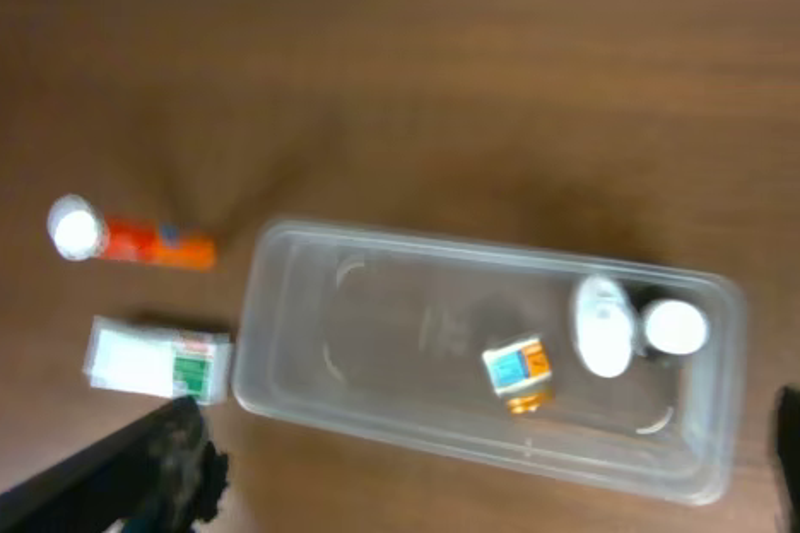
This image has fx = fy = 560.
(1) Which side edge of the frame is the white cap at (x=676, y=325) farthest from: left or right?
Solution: left
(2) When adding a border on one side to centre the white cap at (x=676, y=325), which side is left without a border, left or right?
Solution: left
